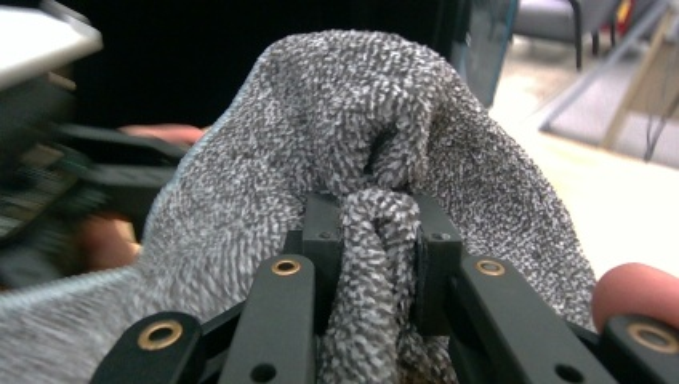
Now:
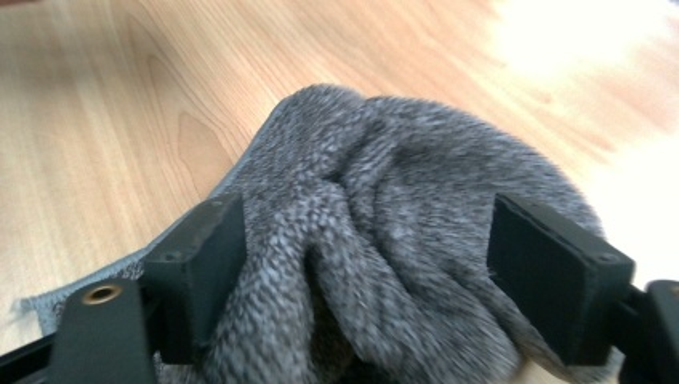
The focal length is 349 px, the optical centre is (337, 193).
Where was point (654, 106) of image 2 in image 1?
[588, 230]
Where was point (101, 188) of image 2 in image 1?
out of view
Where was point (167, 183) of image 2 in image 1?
out of view
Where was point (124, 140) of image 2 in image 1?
out of view
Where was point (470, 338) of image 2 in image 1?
out of view
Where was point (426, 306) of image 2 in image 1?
out of view
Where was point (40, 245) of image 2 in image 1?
out of view
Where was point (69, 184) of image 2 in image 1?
out of view
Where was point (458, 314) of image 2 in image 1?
out of view
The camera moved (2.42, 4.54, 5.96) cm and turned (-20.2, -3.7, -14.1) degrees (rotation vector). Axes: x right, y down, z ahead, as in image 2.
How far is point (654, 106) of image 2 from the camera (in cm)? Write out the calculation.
In image 1: (588, 230)
Lens distortion: small
With the camera's turn undone = (588, 230) rotated by (20.2, 3.7, 14.1) degrees = (620, 172)
Parallax in y = 172 - 106 = 66 px
Pixels from centre = 172 - 193 = -21 px
Depth = (focal length · move down - pixels from centre · move ahead) / parallax = (349 · 4.54 - (-21) · 5.96) / 66 = (1584.46 - (-125.16)) / 66 = 1709.62 / 66 = 25.9 cm
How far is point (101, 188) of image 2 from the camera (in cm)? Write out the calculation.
In image 1: out of view, so can't triangulate
Depth by eye ≈ 17.1 cm
